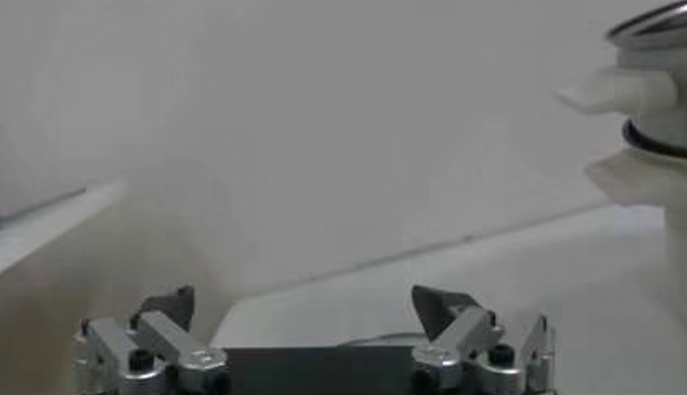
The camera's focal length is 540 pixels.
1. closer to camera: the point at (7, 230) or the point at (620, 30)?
The point at (620, 30) is nearer.
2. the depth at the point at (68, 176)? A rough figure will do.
Close to 72 cm.
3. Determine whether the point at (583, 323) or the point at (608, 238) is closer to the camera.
Going with the point at (583, 323).
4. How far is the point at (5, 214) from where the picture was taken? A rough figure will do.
Depth: 74 cm.
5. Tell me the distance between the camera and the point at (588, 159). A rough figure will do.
Estimated at 68 cm.
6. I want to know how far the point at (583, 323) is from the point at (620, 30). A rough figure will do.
My estimate is 23 cm.
